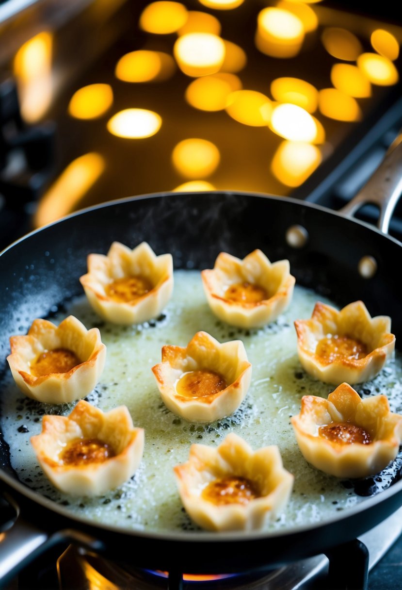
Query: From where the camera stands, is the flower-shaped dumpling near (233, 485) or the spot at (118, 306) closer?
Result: the flower-shaped dumpling near (233, 485)
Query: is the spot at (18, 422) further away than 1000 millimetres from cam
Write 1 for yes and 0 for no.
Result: 0
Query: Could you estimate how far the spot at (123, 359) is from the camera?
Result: 594 millimetres
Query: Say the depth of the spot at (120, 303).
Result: 604 millimetres
